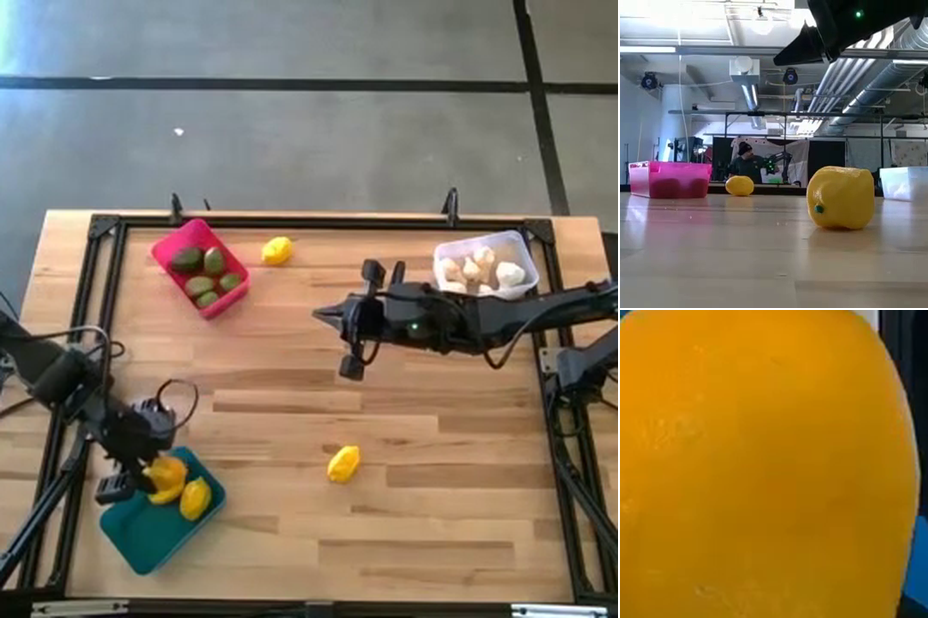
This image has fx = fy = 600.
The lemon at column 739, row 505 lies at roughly 7 centimeters from the camera.
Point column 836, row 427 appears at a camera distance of 7 centimeters.
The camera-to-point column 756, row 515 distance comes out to 7 centimeters.
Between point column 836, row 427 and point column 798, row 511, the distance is 1 centimeter.
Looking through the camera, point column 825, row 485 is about 7 centimeters away.
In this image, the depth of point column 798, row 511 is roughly 7 centimeters.
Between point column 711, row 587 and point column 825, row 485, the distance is 2 centimeters.
